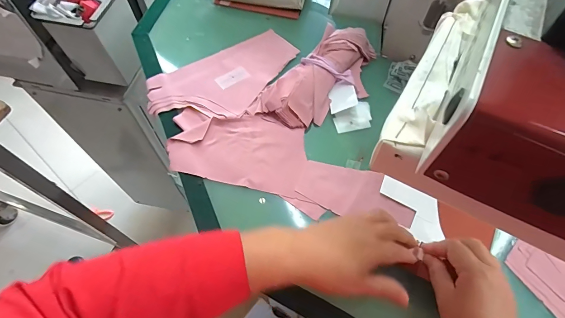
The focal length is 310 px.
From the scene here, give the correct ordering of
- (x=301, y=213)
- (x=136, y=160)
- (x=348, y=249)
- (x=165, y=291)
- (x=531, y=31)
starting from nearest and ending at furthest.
1. (x=531, y=31)
2. (x=165, y=291)
3. (x=348, y=249)
4. (x=301, y=213)
5. (x=136, y=160)

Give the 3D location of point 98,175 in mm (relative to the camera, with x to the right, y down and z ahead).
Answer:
(-931, 84, 1650)

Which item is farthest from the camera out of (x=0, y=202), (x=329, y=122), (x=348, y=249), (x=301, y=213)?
(x=0, y=202)

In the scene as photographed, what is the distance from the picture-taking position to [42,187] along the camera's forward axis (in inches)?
30.97

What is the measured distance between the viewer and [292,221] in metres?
0.372

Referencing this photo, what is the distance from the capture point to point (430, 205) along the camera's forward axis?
1.223ft

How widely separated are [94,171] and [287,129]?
5.034 feet

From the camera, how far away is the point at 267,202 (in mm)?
386

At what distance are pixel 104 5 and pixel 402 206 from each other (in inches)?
24.62

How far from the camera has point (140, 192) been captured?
2001mm

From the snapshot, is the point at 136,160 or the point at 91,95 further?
the point at 136,160

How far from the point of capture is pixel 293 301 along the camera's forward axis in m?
0.304

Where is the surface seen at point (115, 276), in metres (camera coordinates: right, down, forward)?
(-0.132, 0.094, 0.257)

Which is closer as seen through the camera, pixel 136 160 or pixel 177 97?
pixel 177 97

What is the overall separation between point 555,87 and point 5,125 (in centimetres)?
216.7

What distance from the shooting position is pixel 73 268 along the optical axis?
267mm

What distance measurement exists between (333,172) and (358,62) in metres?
0.206

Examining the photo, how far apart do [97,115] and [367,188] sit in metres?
1.715

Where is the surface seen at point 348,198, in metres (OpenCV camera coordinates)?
(0.084, 0.050, 0.387)

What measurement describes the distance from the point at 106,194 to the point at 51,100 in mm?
517

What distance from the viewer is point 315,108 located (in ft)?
1.451

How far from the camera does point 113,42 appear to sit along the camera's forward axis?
635 mm

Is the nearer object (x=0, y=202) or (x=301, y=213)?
(x=301, y=213)
